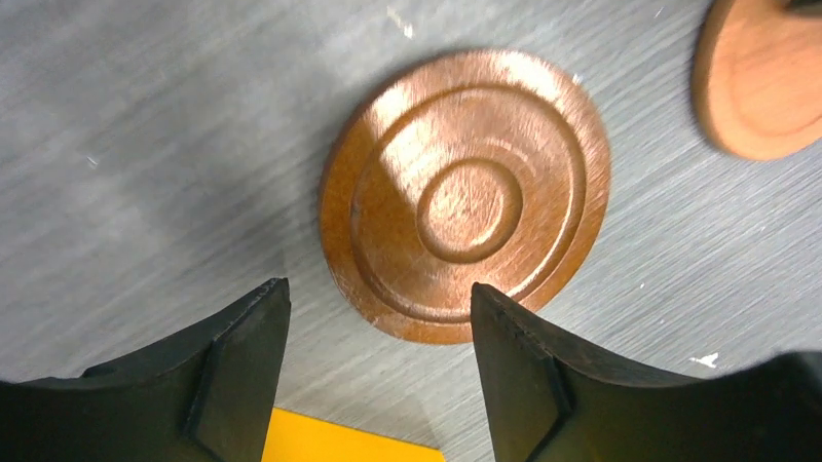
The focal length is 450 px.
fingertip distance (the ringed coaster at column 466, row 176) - 0.051 metres
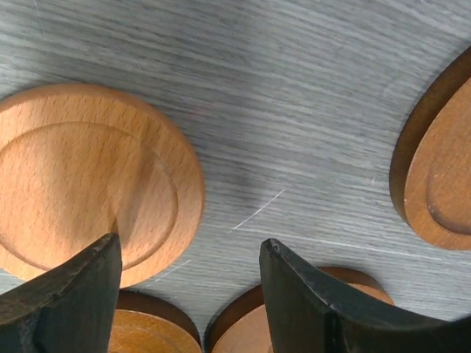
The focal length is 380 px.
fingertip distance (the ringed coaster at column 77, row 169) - 0.051 metres
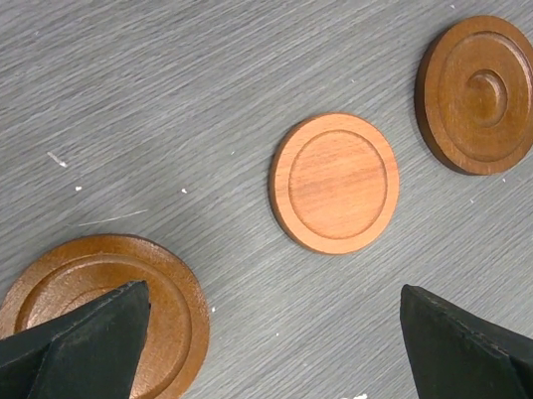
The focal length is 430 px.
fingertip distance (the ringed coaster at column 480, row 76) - 0.247 metres
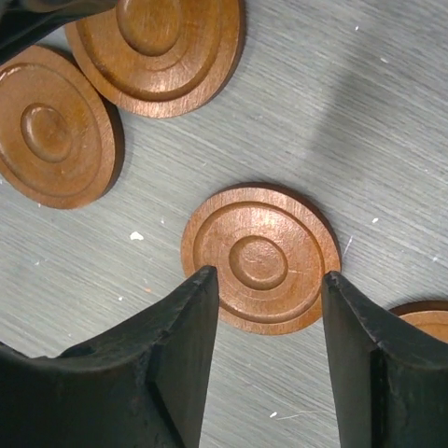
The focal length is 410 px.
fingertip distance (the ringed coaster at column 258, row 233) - 0.113 metres
